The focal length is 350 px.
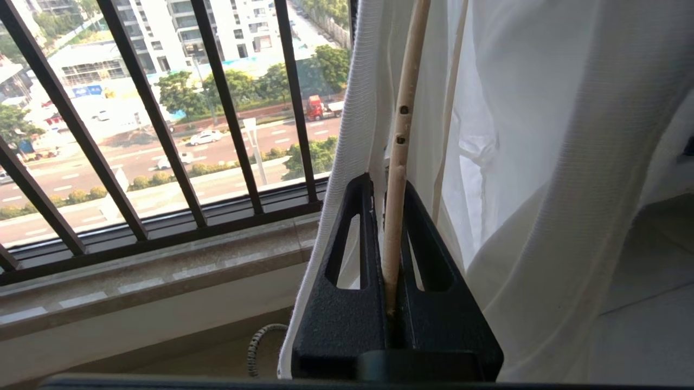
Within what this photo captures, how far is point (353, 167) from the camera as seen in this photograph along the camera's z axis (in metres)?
0.126

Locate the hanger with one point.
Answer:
[400, 136]
